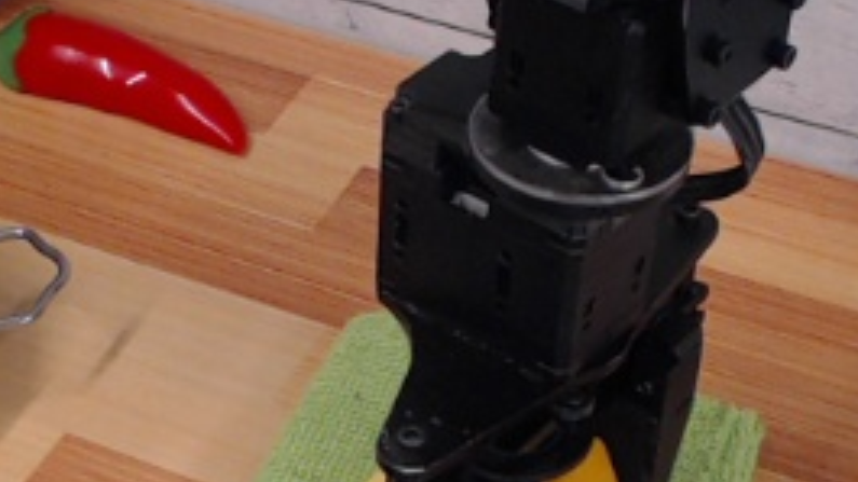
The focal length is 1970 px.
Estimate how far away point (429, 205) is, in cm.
36.8
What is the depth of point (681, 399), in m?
0.41
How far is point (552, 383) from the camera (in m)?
0.37
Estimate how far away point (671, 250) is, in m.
0.40
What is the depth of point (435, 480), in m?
0.37
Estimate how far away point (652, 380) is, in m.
0.40
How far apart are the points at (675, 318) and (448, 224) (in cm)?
6.4
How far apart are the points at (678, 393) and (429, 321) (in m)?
0.06
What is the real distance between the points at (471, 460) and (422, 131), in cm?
6.2
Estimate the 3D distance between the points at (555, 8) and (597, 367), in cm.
7.5
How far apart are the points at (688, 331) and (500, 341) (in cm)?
5.0
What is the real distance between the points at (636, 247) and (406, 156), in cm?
4.6
